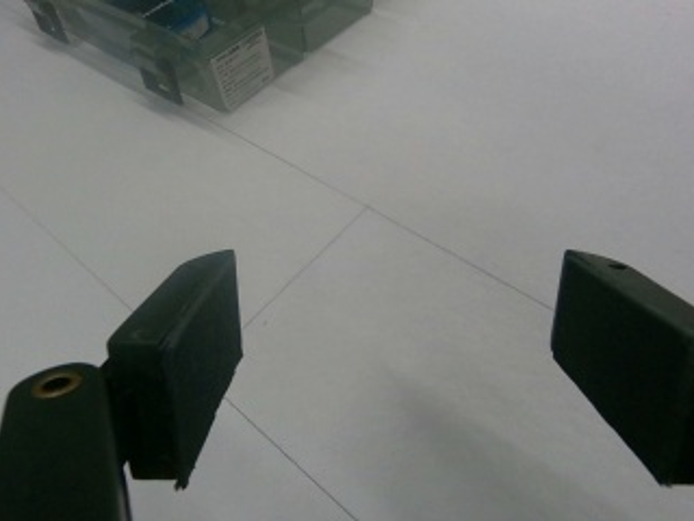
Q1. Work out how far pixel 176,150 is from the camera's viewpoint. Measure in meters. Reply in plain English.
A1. It's 0.232 meters away.

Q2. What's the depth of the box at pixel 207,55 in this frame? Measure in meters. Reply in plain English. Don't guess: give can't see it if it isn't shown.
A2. I'd estimate 0.211 meters.

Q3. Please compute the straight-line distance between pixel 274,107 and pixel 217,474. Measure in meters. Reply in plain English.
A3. Around 0.176 meters.

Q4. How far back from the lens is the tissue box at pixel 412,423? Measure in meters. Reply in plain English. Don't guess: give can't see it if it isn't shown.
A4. can't see it

